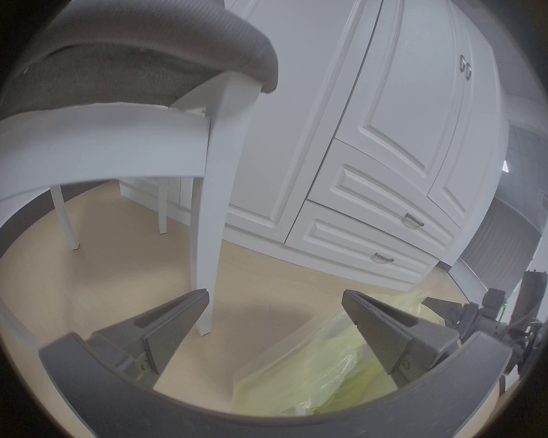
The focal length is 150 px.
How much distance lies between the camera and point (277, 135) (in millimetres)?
351

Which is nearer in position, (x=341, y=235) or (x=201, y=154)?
(x=201, y=154)

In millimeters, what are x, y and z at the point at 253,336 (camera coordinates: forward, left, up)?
(296, 48, -280)

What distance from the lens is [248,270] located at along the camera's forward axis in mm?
469

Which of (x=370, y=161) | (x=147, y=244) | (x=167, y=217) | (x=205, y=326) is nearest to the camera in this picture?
(x=205, y=326)

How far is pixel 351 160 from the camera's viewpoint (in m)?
0.35

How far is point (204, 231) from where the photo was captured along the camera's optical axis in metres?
0.12

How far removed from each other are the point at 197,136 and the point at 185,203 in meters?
0.48

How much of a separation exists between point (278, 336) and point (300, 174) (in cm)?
43.2

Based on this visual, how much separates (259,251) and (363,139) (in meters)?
0.50

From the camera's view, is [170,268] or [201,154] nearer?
[201,154]

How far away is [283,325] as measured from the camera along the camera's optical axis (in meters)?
0.34

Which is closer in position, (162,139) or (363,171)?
(162,139)

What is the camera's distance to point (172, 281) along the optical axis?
334 millimetres

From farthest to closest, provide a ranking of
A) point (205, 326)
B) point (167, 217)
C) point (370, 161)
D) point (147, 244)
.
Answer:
point (167, 217)
point (147, 244)
point (370, 161)
point (205, 326)

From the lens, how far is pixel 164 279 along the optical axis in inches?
12.85

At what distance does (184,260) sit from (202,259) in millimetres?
354

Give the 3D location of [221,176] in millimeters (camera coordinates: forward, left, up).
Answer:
(100, 37, 31)

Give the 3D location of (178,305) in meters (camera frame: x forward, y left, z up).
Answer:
(0.064, 0.051, -0.046)

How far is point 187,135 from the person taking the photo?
0.07 metres

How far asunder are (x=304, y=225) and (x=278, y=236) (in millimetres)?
96

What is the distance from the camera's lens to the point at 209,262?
0.461 feet

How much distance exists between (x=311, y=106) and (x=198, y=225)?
38.0 cm
